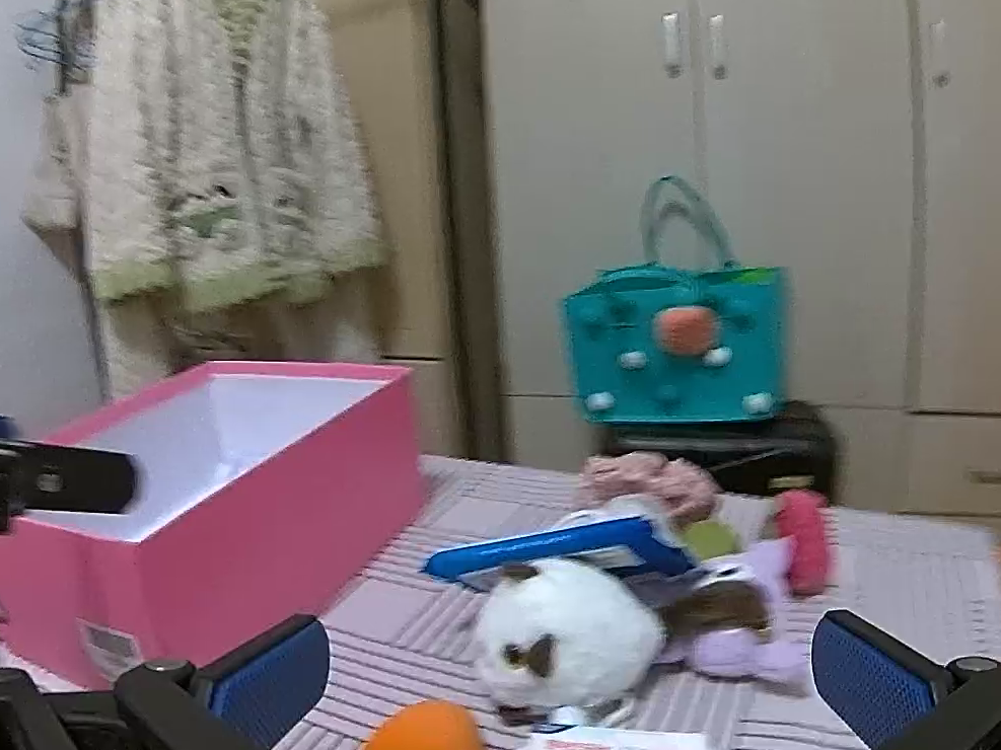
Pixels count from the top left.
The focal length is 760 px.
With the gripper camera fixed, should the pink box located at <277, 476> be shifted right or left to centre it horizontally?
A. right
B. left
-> A.
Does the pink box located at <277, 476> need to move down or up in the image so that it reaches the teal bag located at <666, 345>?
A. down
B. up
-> B.
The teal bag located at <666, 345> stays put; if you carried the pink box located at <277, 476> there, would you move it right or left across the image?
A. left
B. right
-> B.
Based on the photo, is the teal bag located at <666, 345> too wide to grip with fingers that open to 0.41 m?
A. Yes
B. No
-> B.
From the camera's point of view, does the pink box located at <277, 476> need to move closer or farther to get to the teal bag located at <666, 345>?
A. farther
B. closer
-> A.
